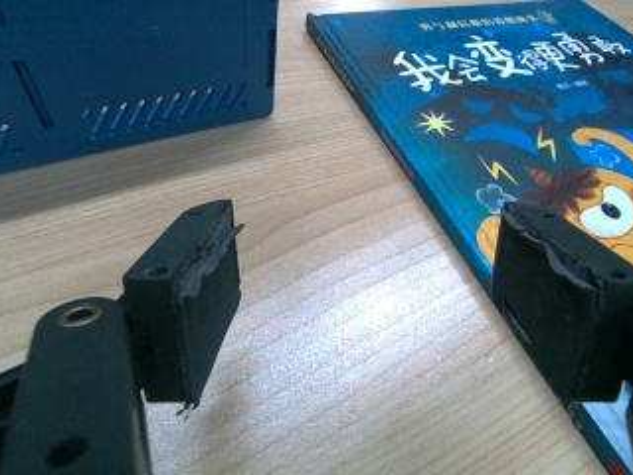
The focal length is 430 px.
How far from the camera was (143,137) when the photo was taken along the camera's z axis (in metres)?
0.172

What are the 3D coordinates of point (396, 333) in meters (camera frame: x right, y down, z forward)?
(0.026, 0.031, 0.135)

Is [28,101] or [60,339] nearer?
[60,339]

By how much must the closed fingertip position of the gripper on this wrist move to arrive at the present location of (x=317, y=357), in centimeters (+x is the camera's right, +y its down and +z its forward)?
(-1.6, 2.9, 1.7)

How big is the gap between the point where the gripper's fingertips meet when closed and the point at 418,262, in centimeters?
4.7

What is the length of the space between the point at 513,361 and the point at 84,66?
169 mm

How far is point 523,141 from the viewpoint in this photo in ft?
0.625

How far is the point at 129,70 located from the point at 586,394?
0.530 feet

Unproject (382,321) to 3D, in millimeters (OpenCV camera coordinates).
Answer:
(22, 27, 138)

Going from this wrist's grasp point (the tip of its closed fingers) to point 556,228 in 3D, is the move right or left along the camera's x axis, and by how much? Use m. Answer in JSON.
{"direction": "right", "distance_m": 0.034}

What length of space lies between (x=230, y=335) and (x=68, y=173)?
0.090m

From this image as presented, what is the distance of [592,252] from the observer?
77mm

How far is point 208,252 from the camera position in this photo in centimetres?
8.8

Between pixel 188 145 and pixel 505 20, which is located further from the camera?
pixel 505 20

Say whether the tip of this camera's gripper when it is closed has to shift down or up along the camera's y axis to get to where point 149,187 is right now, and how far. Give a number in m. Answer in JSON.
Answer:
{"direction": "up", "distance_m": 0.025}

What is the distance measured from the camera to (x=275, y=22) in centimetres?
16.0

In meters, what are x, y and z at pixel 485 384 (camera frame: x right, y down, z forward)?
(0.052, 0.045, 0.128)

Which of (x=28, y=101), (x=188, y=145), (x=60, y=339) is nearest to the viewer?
(x=60, y=339)

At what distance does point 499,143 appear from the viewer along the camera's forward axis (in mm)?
187

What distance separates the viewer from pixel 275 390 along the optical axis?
0.121 meters

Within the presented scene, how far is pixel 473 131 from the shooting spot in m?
0.190

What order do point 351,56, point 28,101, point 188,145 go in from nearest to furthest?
point 28,101 → point 188,145 → point 351,56

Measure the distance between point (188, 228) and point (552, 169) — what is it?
16.1 centimetres

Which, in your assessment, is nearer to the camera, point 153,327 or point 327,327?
point 153,327

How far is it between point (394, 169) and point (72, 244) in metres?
0.123

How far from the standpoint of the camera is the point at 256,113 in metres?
0.188

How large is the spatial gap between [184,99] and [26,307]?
90 mm
